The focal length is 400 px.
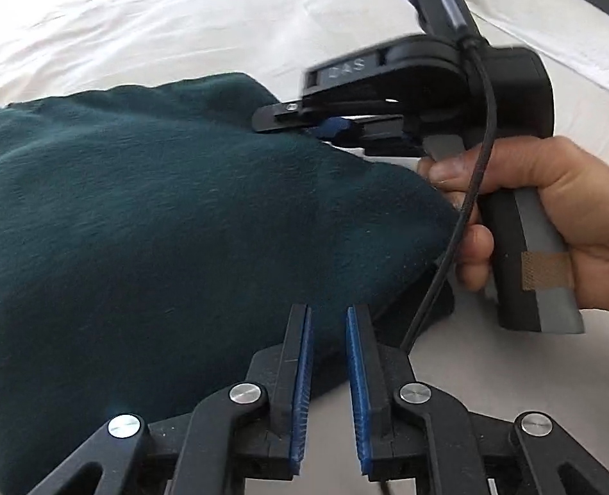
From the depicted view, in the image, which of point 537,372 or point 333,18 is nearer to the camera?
point 537,372

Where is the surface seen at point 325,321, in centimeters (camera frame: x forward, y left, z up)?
(17.3, -0.9, -3.3)

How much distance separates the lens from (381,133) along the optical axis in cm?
24.1

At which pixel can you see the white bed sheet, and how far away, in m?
(97, 13), 0.492 m

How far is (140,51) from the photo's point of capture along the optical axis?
15.85 inches

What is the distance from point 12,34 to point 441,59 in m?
0.672

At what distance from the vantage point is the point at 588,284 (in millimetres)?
167

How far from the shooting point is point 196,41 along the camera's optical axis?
431 mm

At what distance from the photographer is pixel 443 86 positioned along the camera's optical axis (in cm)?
16.7

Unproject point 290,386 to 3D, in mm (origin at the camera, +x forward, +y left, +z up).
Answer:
(84, 3, -31)

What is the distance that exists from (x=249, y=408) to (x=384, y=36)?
0.563 metres

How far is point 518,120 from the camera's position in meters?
0.170

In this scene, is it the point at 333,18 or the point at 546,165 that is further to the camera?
the point at 333,18

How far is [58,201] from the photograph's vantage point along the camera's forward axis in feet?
0.554

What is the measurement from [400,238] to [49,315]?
0.166 meters

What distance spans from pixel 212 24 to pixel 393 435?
21.51 inches

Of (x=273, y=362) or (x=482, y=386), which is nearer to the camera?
(x=273, y=362)

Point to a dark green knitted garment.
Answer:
(161, 238)

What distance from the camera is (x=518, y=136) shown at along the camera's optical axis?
17.0cm
